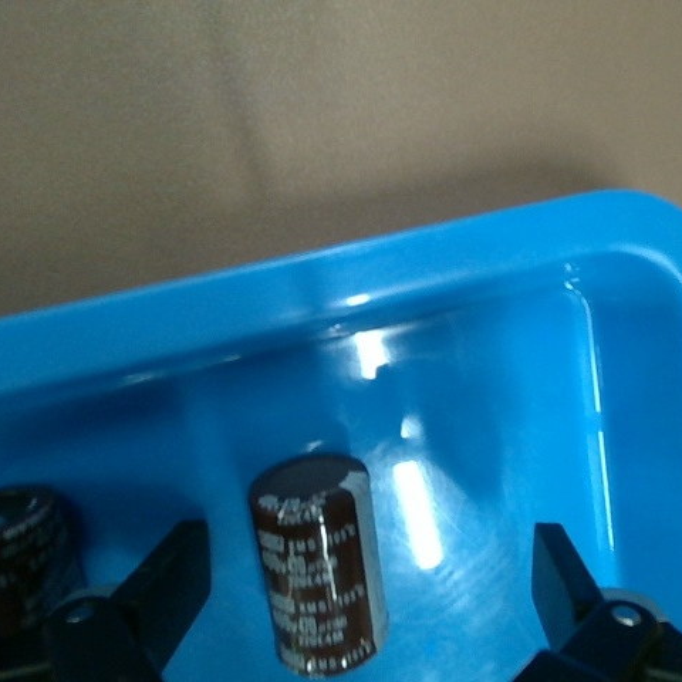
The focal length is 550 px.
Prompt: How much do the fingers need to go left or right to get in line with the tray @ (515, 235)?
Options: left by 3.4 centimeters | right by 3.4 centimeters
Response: right by 3.4 centimeters

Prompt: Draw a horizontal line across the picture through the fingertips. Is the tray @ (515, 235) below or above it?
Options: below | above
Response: above

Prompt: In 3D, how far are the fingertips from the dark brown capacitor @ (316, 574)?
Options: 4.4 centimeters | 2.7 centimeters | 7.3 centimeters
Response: 4.4 centimeters

